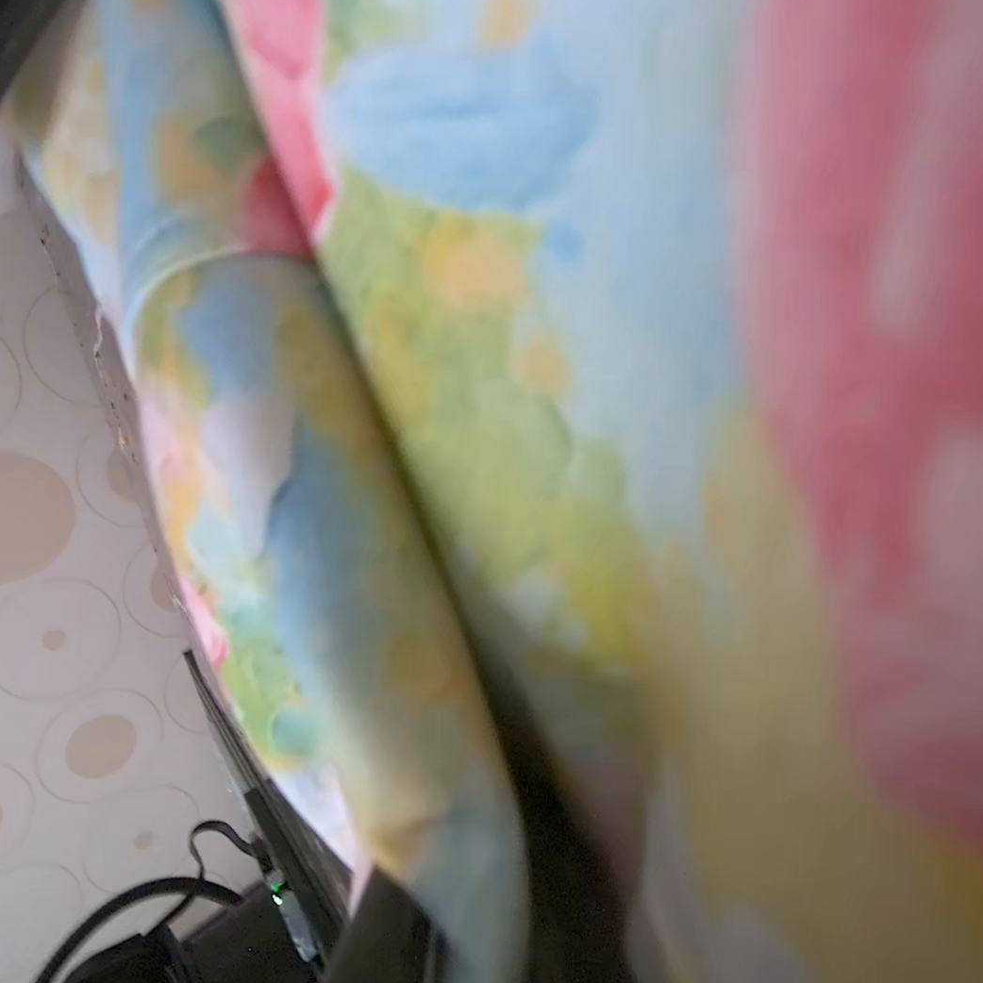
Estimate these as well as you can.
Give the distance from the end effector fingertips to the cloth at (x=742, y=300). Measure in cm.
8.2
